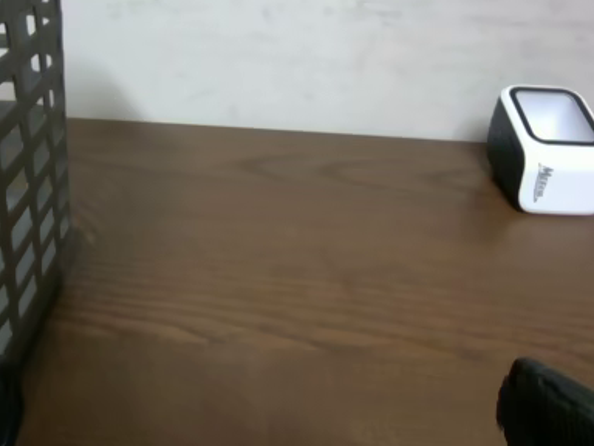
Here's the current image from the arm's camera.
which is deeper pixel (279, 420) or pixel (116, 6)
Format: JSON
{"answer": "pixel (116, 6)"}
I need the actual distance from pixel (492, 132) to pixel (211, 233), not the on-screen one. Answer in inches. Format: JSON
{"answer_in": 12.7}
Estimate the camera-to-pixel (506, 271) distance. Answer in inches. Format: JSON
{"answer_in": 16.2}
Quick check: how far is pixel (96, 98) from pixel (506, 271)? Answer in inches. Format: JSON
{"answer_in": 19.3}
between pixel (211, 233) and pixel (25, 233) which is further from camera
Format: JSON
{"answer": "pixel (211, 233)"}
